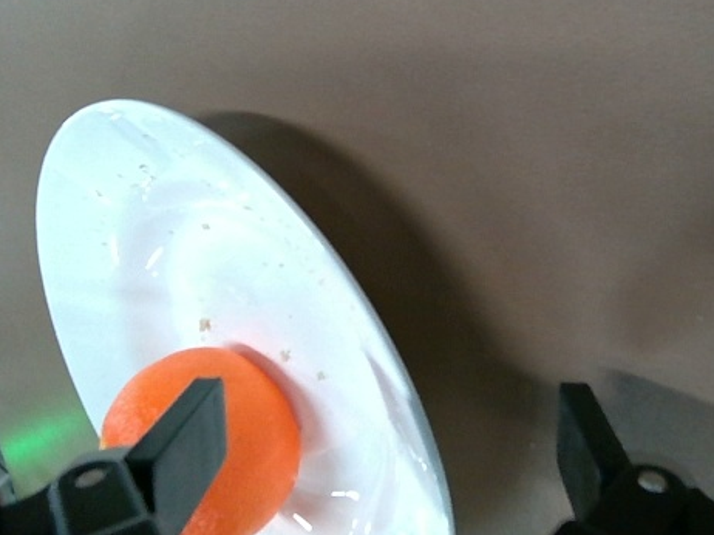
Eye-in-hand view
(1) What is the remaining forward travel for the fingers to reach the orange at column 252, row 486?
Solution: About 0.028 meters along the axis.
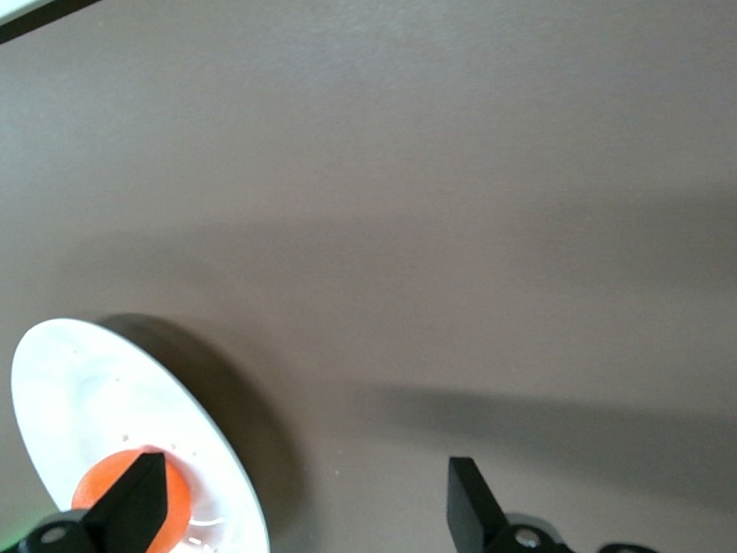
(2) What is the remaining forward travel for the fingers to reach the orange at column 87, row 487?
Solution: About 0.102 meters along the axis.
